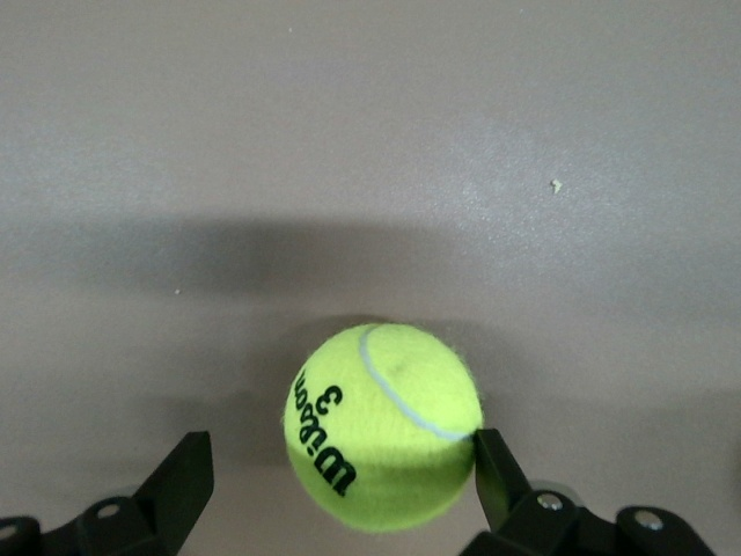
Measure the gap from the fingertips to the ball near (382, 419). Use meters. Answer in a sentence. -> Measured at the fingertips, my distance to the ball near (382, 419) is 0.039 m.
